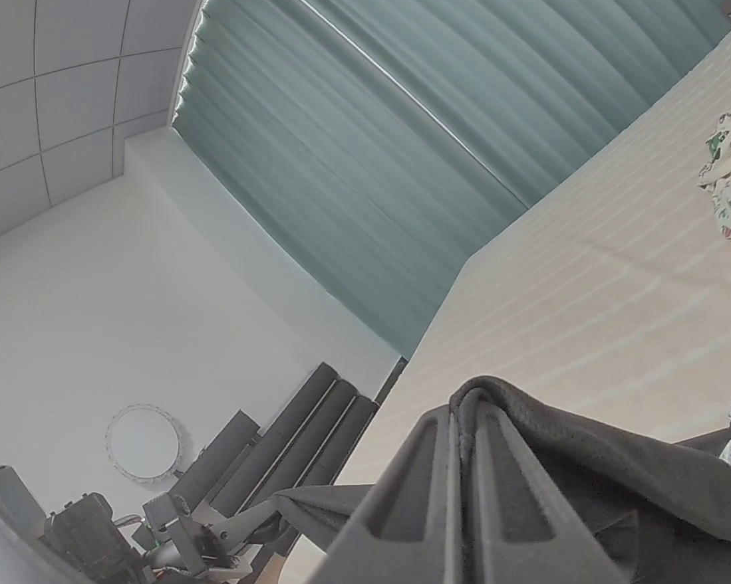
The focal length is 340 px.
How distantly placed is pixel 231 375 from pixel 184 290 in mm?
684

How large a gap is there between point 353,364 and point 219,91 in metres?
2.25

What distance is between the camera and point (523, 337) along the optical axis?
63.4cm

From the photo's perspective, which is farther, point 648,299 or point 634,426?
point 648,299

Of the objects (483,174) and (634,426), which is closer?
(634,426)

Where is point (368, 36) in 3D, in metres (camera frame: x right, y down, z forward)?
(-0.045, -1.300, 1.503)

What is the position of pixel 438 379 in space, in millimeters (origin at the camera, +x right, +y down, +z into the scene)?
(177, 222, 857)

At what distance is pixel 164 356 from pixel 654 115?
293.4 centimetres

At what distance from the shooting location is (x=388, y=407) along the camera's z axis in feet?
3.36

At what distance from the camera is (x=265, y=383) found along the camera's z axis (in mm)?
2467

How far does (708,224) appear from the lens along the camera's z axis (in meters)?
0.32

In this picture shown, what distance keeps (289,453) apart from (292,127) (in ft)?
6.75

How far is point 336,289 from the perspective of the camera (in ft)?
9.10

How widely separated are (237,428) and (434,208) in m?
1.79

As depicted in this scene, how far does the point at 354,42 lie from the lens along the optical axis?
1560 millimetres

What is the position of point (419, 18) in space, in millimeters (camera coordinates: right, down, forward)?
(196, -1296, 1324)

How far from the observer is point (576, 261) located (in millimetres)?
635

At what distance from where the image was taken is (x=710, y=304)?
26.6 cm

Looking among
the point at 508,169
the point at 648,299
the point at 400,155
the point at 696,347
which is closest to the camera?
the point at 696,347

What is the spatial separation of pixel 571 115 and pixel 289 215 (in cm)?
201.7

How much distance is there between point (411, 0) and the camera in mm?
1288

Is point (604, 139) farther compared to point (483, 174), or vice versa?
point (483, 174)

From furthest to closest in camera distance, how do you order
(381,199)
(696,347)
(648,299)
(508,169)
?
(381,199) > (508,169) > (648,299) > (696,347)
